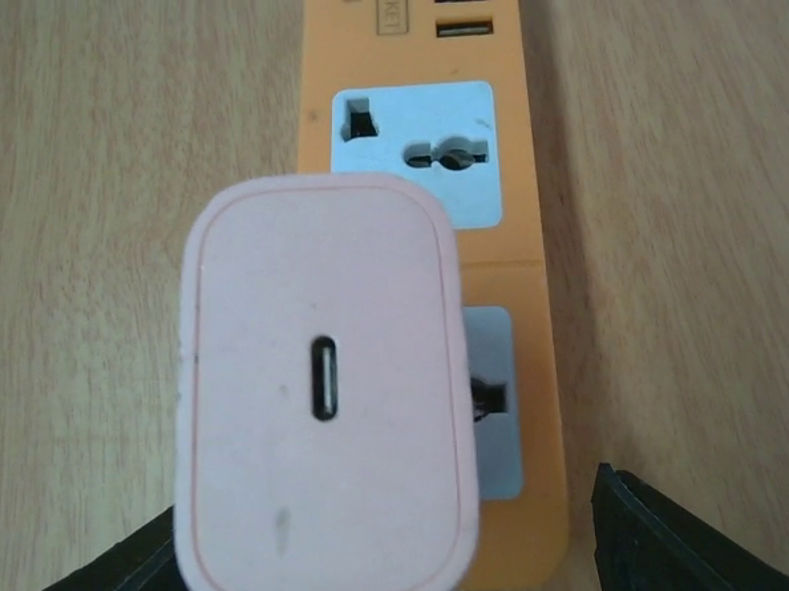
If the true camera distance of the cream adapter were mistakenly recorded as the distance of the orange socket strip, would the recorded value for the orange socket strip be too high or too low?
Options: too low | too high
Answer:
too low
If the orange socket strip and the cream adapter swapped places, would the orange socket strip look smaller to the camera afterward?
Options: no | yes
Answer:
no
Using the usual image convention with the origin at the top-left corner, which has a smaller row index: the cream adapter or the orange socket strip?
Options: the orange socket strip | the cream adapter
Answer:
the orange socket strip
